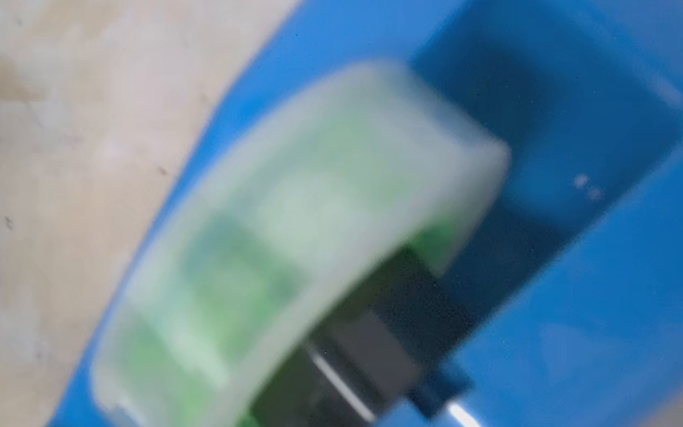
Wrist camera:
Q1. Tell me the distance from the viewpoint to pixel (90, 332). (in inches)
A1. 4.2 in

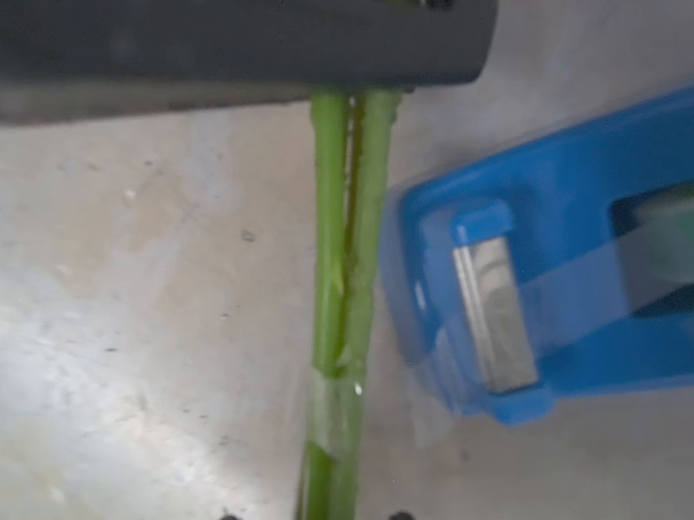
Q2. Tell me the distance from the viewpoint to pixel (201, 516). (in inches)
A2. 4.7 in

